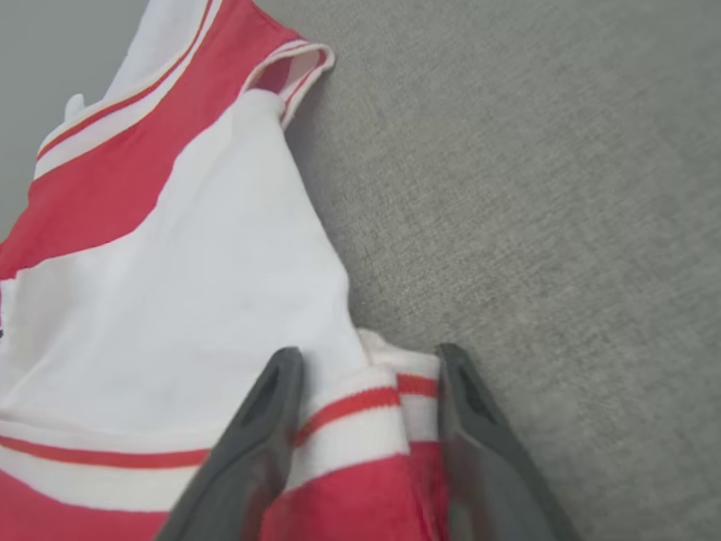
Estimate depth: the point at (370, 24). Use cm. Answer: Approximately 17.1 cm.
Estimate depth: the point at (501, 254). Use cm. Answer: Approximately 9.8 cm.
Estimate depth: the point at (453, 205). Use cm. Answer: Approximately 11.1 cm.
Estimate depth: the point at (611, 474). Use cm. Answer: Approximately 6.8 cm.
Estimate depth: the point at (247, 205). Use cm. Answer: Approximately 13.9 cm.
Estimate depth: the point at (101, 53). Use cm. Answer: Approximately 53.9 cm.
